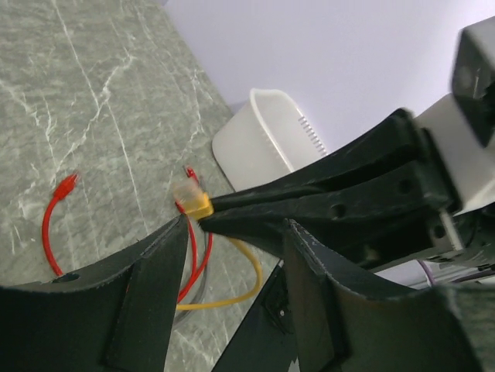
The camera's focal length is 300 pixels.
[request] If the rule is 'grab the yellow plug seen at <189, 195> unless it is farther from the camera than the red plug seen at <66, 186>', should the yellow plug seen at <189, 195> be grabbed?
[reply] yes
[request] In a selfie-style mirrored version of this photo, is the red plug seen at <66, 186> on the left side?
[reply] no
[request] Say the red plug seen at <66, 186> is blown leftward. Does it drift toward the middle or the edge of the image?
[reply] the edge
